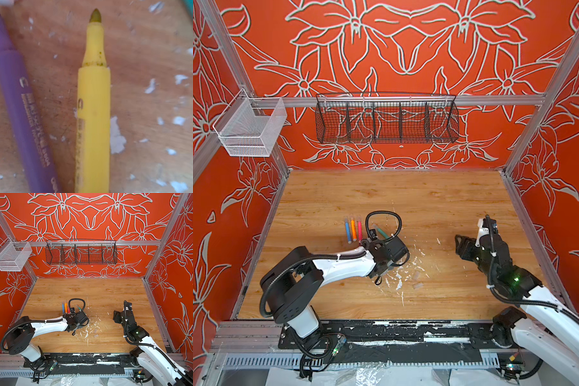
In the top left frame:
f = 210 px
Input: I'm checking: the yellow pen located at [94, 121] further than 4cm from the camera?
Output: yes
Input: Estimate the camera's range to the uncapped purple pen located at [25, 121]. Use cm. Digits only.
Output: 10.4
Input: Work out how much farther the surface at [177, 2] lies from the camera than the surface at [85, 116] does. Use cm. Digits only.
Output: 3.5
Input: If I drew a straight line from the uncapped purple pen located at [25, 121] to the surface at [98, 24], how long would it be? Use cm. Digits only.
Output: 5.7
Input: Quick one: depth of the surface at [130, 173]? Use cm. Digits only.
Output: 11.8
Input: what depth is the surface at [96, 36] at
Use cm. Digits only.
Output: 9.2
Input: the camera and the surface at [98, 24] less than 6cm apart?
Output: no
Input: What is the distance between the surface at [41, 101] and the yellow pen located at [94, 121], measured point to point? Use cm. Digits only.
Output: 4.3
